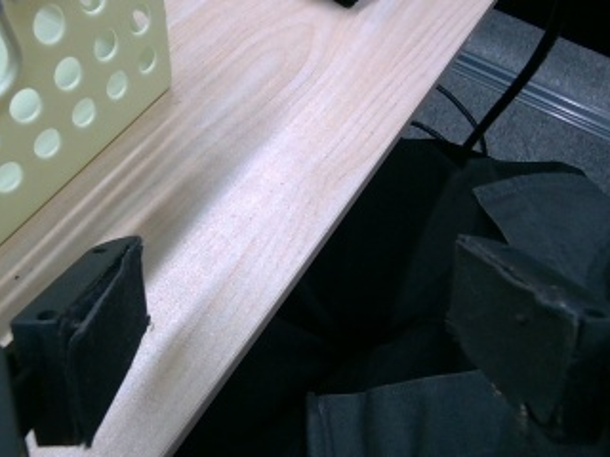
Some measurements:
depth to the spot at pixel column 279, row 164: 15.2 cm
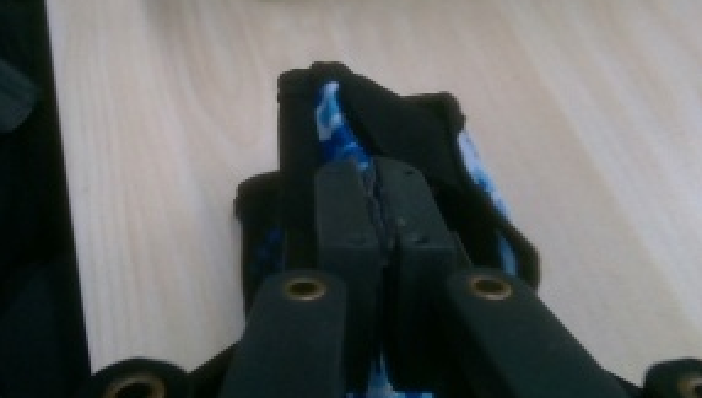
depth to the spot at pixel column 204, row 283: 17.0 cm
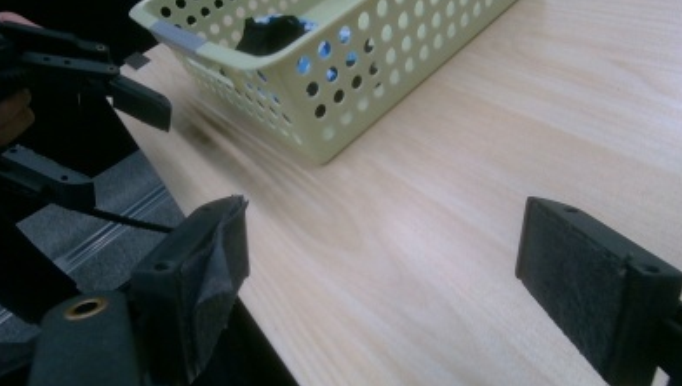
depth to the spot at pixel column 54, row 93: 23.7 cm
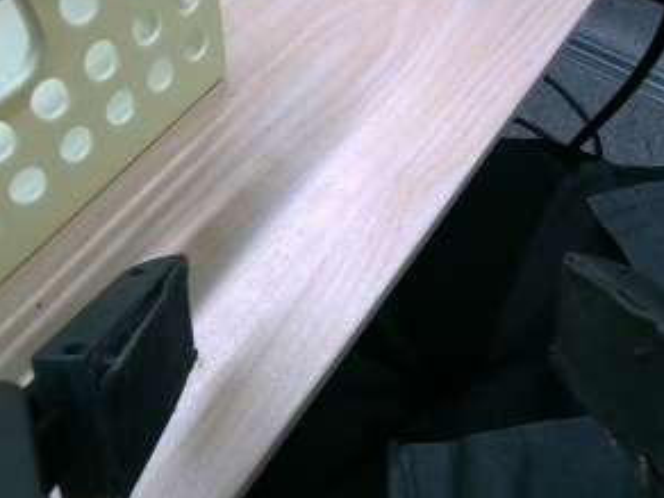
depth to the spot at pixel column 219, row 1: 14.2 cm
